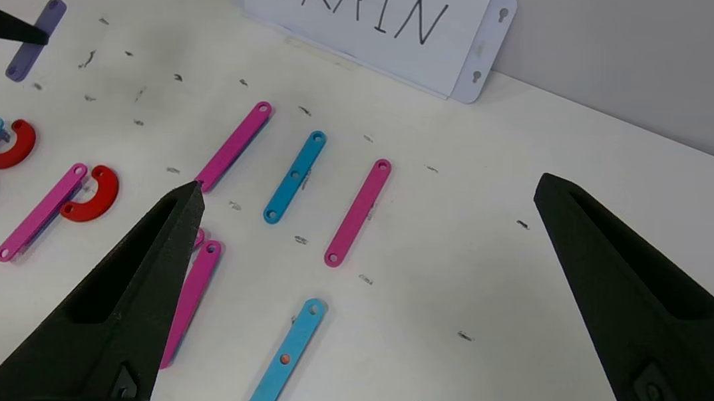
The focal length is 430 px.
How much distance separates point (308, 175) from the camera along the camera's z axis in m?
0.47

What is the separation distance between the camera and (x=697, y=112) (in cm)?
43.6

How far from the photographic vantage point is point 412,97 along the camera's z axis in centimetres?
50.6

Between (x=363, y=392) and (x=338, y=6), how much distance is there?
414 mm

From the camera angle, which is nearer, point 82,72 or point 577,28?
point 577,28

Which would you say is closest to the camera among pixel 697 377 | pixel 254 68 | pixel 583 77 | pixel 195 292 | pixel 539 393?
pixel 697 377

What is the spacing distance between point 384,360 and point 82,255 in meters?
0.33

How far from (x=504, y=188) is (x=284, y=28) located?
333 mm

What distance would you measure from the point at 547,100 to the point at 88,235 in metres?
0.52

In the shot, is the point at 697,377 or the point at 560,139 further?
the point at 560,139

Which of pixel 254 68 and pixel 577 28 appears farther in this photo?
pixel 254 68

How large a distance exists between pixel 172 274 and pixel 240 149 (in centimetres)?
38.1

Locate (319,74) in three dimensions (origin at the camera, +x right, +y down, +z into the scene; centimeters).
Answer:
(-4.6, -15.1, 52.4)

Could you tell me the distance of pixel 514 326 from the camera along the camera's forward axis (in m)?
0.40

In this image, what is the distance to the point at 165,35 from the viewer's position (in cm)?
55.9

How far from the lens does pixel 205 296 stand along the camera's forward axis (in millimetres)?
419

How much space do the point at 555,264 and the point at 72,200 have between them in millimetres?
512

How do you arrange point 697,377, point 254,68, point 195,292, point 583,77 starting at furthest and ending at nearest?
point 254,68, point 583,77, point 195,292, point 697,377

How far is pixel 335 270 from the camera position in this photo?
1.397 ft

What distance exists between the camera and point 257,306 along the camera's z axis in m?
0.41

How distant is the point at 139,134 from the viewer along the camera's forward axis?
1.635 ft

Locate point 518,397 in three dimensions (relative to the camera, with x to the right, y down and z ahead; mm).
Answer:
(139, 170, 375)

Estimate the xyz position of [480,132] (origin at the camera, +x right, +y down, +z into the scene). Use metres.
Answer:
(0.134, -0.074, 0.484)
